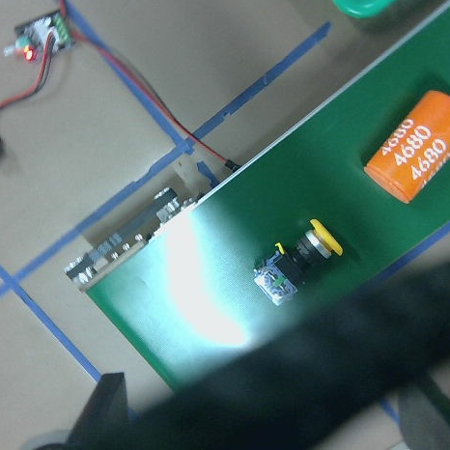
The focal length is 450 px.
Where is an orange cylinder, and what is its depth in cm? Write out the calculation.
Pixel: (438, 124)
Edges: (399, 126), (443, 164)
Size in pixels = √((443 − 399)² + (164 − 126)²) = 58 px
Real size ≈ 4.6 cm
Distance from the camera = focal length × real size / size in pixels = 450 × 4.6 / 58 = 35.7 cm
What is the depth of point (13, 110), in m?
0.445
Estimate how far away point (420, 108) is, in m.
0.358
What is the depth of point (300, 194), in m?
0.391
